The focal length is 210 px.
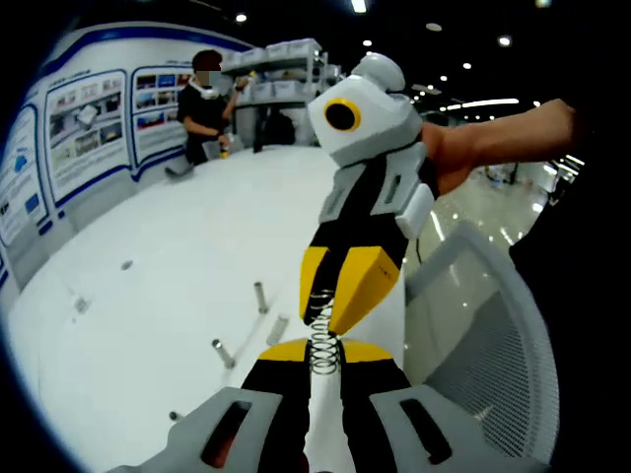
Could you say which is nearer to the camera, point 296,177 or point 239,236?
point 239,236

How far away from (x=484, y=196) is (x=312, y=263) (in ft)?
16.407

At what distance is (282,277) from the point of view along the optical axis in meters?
0.370

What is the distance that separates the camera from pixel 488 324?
0.618 feet

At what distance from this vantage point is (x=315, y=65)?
202.6 cm

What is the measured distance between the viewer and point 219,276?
358 millimetres

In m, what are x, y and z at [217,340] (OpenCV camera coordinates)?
(-0.112, 0.110, 0.194)

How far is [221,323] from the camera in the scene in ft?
0.900

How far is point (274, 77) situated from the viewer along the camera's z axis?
277.3cm

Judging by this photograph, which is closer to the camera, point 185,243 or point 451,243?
point 451,243

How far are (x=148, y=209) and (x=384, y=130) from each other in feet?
2.770

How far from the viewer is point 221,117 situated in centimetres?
125.5

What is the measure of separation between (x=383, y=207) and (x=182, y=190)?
908mm

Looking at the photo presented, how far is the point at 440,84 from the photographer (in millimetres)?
4039

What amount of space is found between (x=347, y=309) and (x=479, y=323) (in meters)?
0.243

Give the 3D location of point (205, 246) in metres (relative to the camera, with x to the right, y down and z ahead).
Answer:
(-0.260, 0.013, 0.432)

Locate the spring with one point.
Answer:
(320, 334)

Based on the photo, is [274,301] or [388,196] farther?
[274,301]
